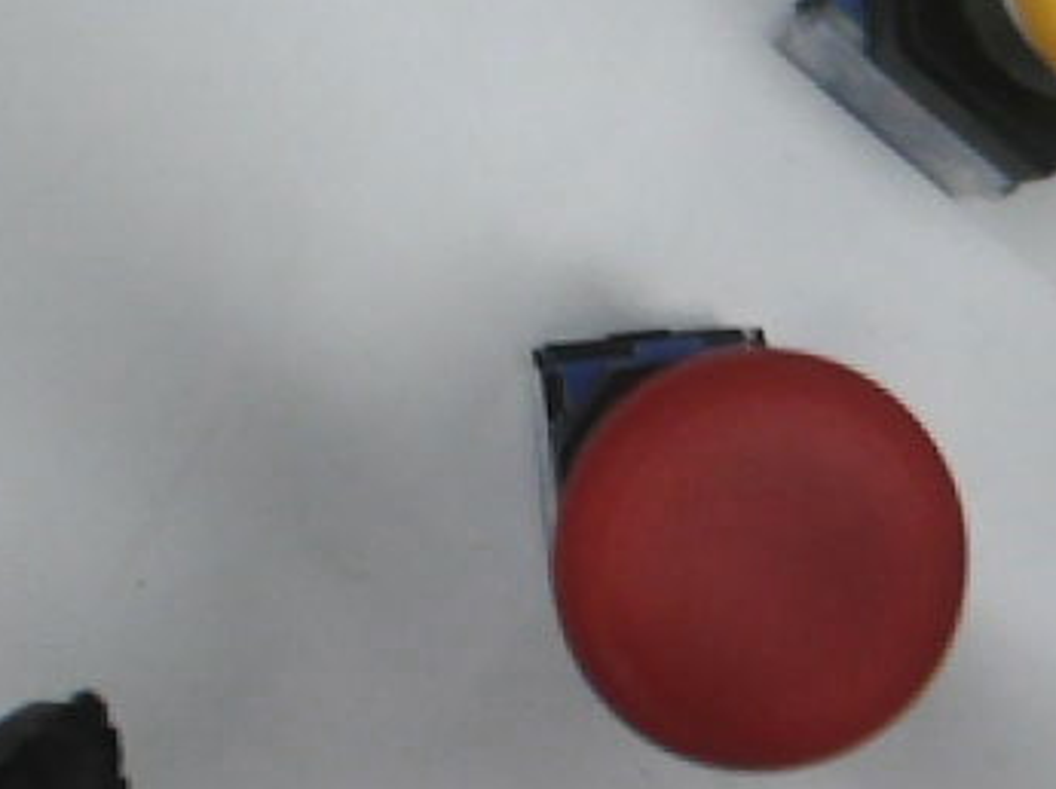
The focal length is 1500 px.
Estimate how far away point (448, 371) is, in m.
0.203
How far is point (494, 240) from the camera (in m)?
0.202
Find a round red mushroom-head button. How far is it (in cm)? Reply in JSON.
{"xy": [757, 555], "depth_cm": 13.4}
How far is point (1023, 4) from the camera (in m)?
0.136
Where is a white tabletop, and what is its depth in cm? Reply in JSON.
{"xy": [96, 252], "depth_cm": 19.5}
